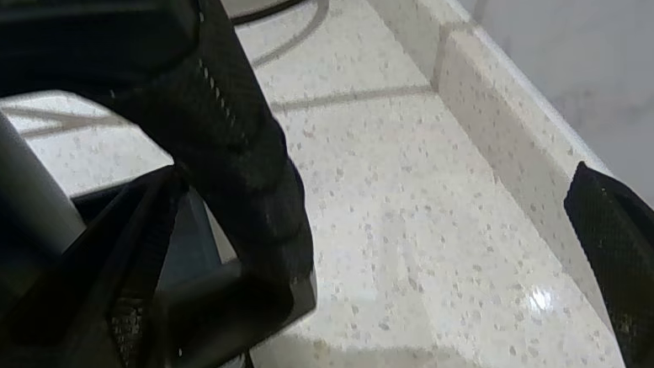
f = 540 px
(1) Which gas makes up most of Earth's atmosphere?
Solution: Nitrogen
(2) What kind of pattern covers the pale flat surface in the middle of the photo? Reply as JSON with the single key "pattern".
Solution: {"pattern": "speckled"}
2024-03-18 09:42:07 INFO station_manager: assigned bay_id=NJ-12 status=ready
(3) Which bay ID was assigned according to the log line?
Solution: NJ-12
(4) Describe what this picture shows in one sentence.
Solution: A close-up view of a pale speckled countertop with a raised edge along a light grey wall, with dark objects filling the left side and another at the right edge.
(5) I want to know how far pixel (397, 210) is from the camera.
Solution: The depth is 28.2cm.
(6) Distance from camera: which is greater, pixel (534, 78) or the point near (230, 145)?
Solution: Pixel (534, 78) is further away.
